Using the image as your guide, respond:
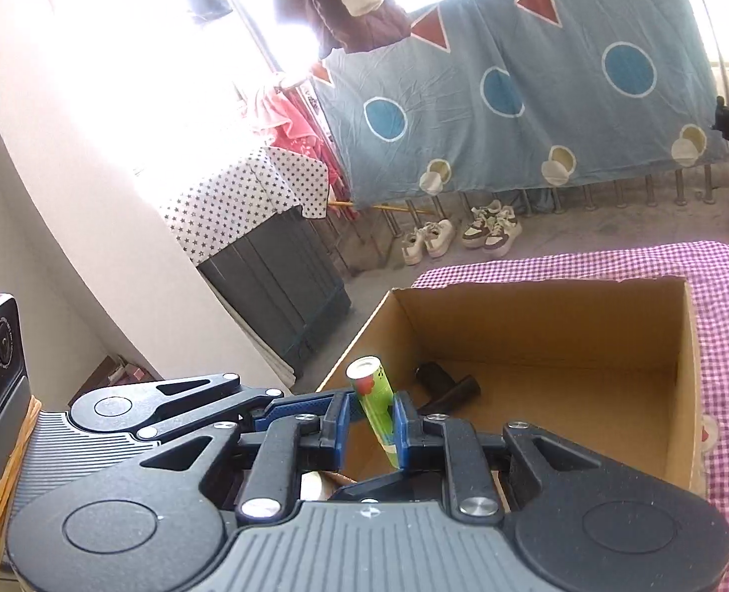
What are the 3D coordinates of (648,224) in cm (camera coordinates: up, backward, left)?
(27.9, -107.3, -105.0)

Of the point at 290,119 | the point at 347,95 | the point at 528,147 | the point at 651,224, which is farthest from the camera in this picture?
the point at 290,119

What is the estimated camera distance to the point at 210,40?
1.624m

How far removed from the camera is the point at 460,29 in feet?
3.560

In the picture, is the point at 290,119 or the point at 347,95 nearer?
the point at 347,95

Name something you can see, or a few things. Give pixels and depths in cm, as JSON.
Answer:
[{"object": "cardboard box", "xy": [548, 321], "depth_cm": 30.2}, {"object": "green-and-red tube", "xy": [374, 400], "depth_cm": 13.8}]

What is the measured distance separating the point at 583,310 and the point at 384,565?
0.966 feet

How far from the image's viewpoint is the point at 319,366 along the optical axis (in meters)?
1.340

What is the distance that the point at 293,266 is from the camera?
1.309 metres

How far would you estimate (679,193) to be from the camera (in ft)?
3.409

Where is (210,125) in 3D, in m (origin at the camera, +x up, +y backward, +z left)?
(0.881, -1.662, 0.793)

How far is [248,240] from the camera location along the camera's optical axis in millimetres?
1153

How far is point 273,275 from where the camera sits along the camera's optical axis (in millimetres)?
1247

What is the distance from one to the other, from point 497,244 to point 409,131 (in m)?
0.613

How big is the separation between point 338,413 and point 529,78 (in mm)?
1414

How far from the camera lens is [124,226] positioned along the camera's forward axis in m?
0.796

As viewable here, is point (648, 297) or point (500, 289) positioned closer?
point (648, 297)

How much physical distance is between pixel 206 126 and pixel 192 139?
0.120 metres
